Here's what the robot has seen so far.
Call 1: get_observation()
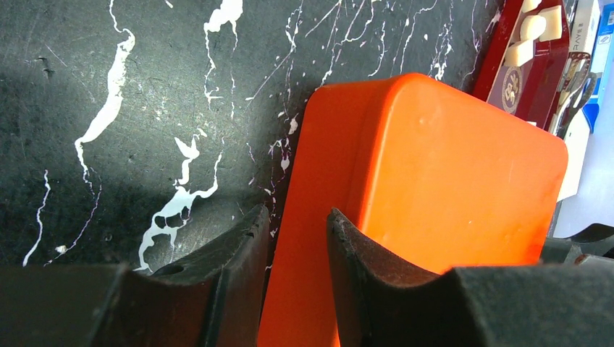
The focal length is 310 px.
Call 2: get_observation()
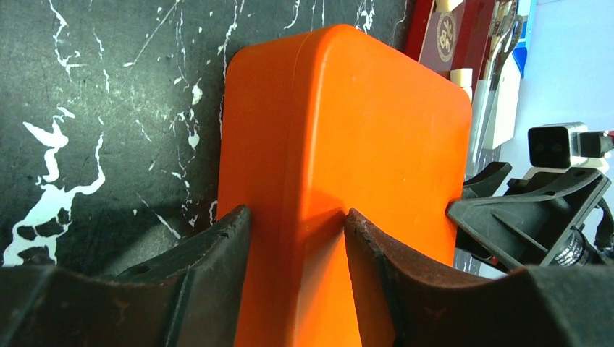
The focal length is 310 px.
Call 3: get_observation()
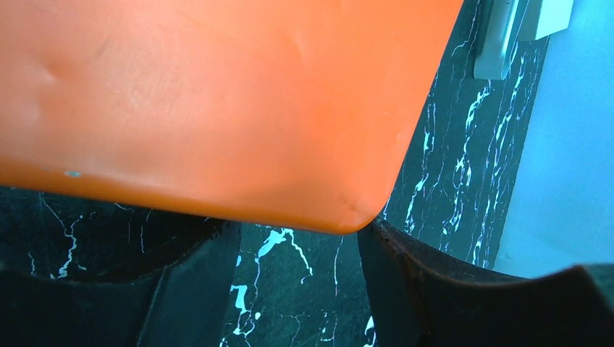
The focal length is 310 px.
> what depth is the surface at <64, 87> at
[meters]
0.054
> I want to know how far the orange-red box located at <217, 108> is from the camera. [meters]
0.069
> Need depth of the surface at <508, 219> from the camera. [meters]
0.574
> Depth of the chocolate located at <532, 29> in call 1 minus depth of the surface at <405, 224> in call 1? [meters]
0.189
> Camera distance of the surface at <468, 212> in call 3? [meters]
0.388
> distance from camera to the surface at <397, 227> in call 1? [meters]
0.153
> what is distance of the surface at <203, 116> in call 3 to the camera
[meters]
0.068
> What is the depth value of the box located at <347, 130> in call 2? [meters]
0.138
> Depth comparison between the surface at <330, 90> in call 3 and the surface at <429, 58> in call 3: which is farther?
surface at <429, 58> in call 3
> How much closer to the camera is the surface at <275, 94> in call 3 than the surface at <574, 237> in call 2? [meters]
0.176
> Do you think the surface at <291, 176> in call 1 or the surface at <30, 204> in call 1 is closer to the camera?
surface at <30, 204> in call 1
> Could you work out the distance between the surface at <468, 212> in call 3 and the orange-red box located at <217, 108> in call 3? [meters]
0.396
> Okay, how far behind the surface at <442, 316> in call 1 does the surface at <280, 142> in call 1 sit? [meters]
0.143
